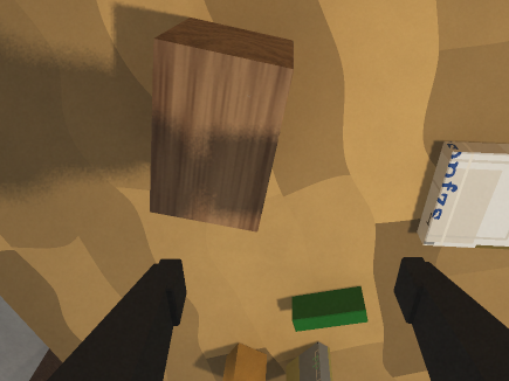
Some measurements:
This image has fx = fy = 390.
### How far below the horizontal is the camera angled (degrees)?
60

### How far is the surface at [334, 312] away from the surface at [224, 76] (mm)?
202

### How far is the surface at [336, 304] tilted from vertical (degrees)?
0

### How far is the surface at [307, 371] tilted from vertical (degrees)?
0

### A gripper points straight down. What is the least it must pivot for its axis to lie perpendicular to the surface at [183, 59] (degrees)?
0

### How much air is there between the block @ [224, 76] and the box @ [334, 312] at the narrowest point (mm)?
116

